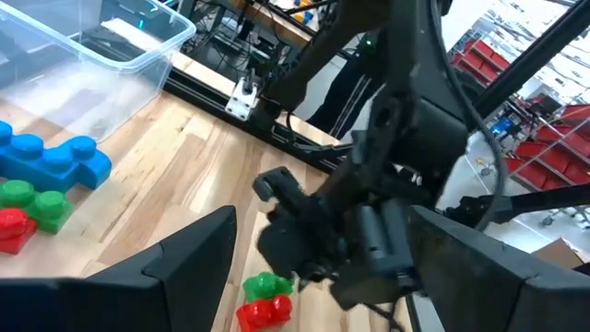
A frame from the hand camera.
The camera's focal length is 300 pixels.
In the end effector frame, the vertical misalignment between the approach axis and the red block at (17, 226) is 3.7 inches down.
Aligning the claw with the green block at (263, 286) in the tool frame takes 2.1 inches to the left and 8.6 inches down.
The left/right gap between the gripper fingers and the red block at (17, 226) measures 11.1 inches to the left.
The remaining forward travel before the fingers are even with the red block at (17, 226) is 6.0 inches.
